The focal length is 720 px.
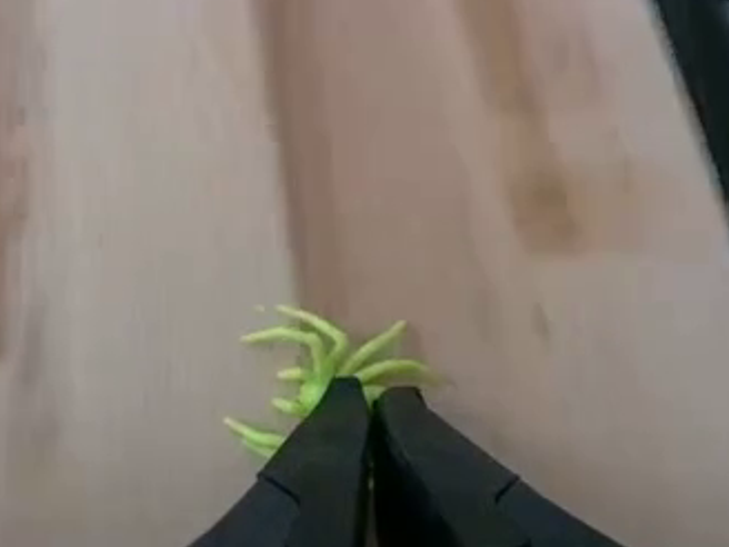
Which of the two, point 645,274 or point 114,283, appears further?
point 645,274

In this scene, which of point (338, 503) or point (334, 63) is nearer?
point (338, 503)

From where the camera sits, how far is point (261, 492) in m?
0.070

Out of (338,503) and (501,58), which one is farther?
(501,58)

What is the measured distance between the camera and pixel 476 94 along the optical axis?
0.122m

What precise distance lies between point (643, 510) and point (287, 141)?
0.075 m

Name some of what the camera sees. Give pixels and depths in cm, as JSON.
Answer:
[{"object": "yellow-green spider", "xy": [323, 365], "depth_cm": 9.9}]

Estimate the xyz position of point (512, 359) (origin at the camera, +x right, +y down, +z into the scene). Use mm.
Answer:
(22, 13, 108)

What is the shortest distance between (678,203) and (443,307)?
49 millimetres

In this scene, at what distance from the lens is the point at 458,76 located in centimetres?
12.2

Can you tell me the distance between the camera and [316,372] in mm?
98

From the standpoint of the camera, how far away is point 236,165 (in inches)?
4.13

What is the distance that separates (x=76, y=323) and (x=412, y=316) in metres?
0.047

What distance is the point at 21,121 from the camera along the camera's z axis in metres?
0.097

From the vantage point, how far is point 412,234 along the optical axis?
110 millimetres

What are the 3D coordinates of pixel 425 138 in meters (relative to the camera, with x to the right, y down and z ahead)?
(0.009, -0.021, 0.116)

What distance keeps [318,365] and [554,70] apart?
0.226 feet

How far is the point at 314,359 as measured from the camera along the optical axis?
99 mm
